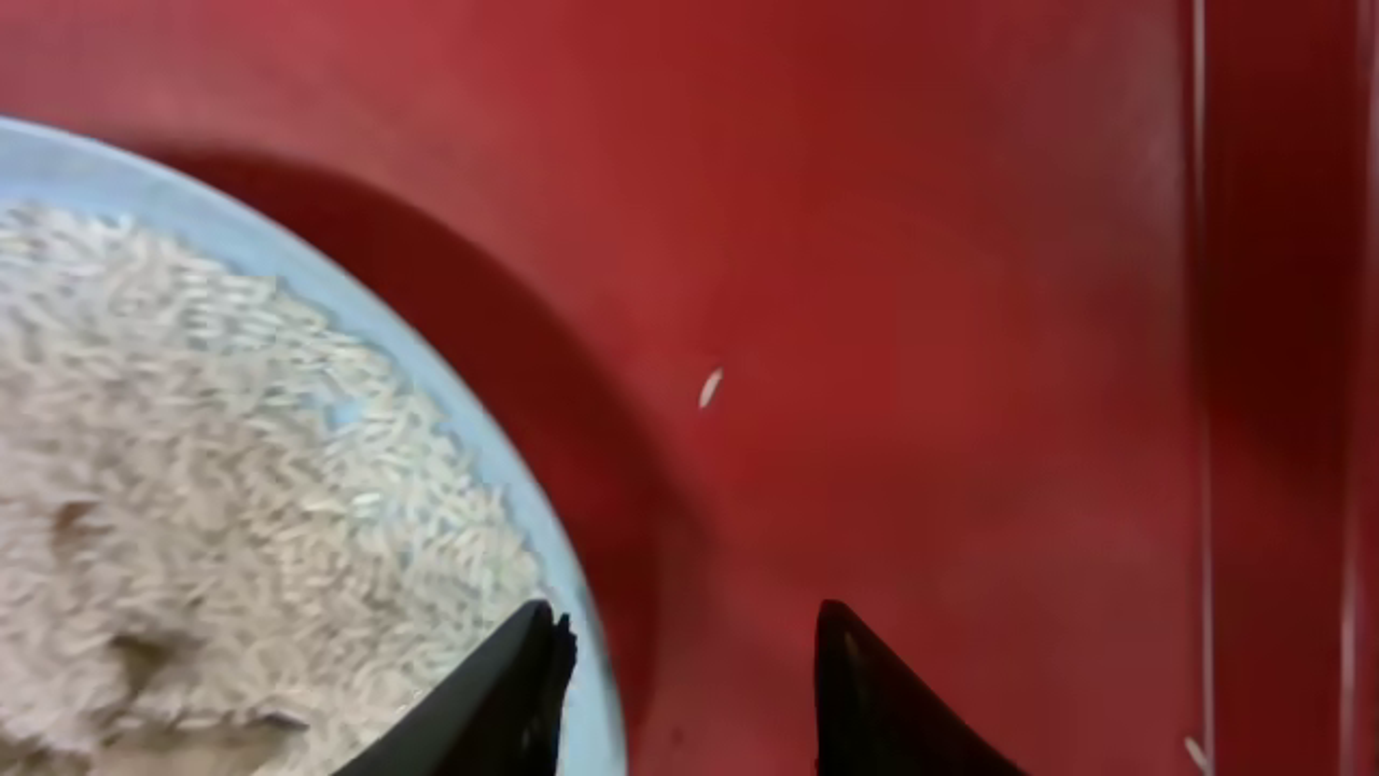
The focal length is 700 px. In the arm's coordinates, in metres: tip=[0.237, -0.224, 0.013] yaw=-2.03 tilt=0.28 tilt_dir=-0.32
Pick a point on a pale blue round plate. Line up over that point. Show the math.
Pale blue round plate: at (65, 171)
Where the gripper would land: (689, 573)
Error right in the picture ≈ -0.088 m
Error up in the picture ≈ 0.063 m
Picture right, in the arm's axes = (cos(yaw), sin(yaw)) = (cos(-2.03), sin(-2.03)) = (-0.443, -0.896)
Picture up, in the arm's axes = (-sin(yaw), cos(yaw)) = (0.896, -0.443)
Move = error right × picture right + error up × picture up = -0.088 × (-0.443, -0.896) + 0.063 × (0.896, -0.443) = (0.095, 0.051) m
Target = tip + move = (0.237, -0.224) + (0.095, 0.051) = (0.332, -0.173) m
Length of the move = √(0.095² + 0.051²) = 0.108 m
Lined up before the move (within 0.02 m)? 0.108 ≥ 0.02, so no
